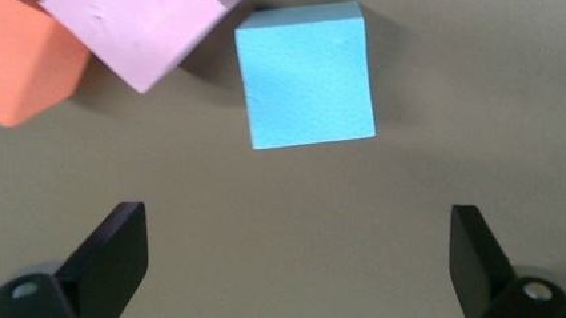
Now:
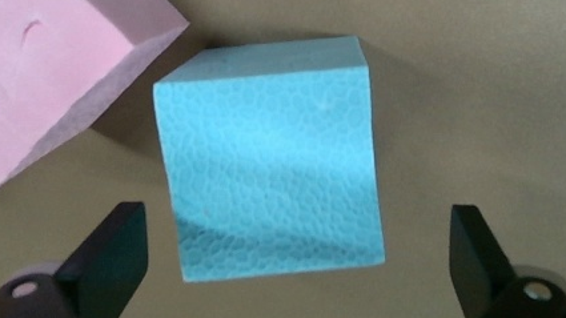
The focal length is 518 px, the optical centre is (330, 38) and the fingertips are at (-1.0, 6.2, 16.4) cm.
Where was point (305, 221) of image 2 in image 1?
[327, 111]
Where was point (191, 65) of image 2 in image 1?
[251, 20]
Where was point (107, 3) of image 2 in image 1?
out of view
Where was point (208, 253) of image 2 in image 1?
[268, 131]
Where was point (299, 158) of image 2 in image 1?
[323, 72]
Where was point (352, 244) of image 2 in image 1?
[355, 124]
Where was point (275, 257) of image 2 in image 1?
[308, 133]
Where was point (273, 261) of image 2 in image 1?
[307, 135]
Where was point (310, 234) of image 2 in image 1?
[330, 119]
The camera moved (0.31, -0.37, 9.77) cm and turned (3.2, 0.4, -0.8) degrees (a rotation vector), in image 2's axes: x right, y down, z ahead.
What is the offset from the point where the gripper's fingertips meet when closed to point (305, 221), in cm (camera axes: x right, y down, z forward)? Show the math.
Match in image 1: (327, 111)
Lens distortion: small
Without the rotation = (327, 111) rotated by (-3.2, -0.4, 0.8) degrees = (322, 141)
Parallax in y = 141 - 221 = -80 px
Pixels from centre = 141 - 38 = 103 px
Depth = (focal length * move down - pixels from centre * move ahead) / parallax = (518 * (-0.37) - 103 * 9.77) / (-80) = (-191.66 - 1006.31) / (-80) = -1197.97 / (-80) = 15.0 cm
Right of the camera = (x - centre x) * depth / focal length = (305 - 330) * 15.0 / 518 = -0.7 cm
Down from the camera = (y - centre y) * depth / focal length = (221 - 38) * 15.0 / 518 = 5.3 cm
Offset = (right, down, depth) - fingertips = (-0.7, 5.3, 15.0) - (-1.0, 6.2, 16.4) = (0.3, -0.9, -1.4) cm
Between the fingers? maybe
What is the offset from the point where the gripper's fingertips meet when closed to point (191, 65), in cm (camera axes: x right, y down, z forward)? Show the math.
Match in image 1: (251, 20)
Lens distortion: small
Without the rotation = (251, 20) rotated by (-3.2, -0.4, 0.8) degrees = (247, 48)
Parallax in x = 247 - 191 = 56 px
Pixels from centre = 247 - 330 = -83 px
Depth = (focal length * move right - pixels from centre * move ahead) / parallax = (518 * 0.31 - (-83) * 9.77) / 56 = (160.58 - (-810.91)) / 56 = 971.49 / 56 = 17.3 cm
Right of the camera = (x - centre x) * depth / focal length = (191 - 330) * 17.3 / 518 = -4.6 cm
Down from the camera = (y - centre y) * depth / focal length = (65 - 38) * 17.3 / 518 = 0.9 cm
Offset = (right, down, depth) - fingertips = (-4.6, 0.9, 17.3) - (-1.0, 6.2, 16.4) = (-3.6, -5.3, 0.9) cm
Between the fingers? no
